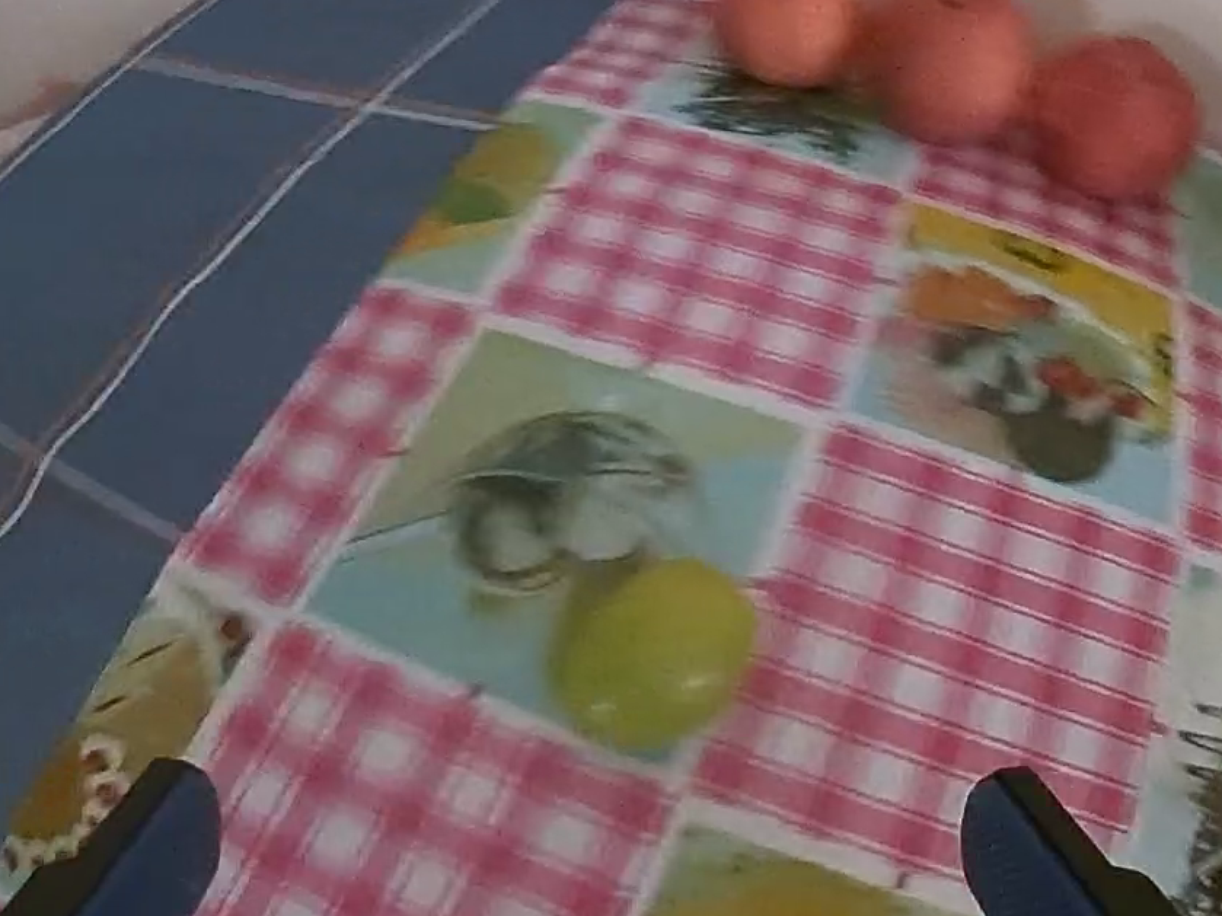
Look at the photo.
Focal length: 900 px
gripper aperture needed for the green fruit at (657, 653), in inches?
1.9
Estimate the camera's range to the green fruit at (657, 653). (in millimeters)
198
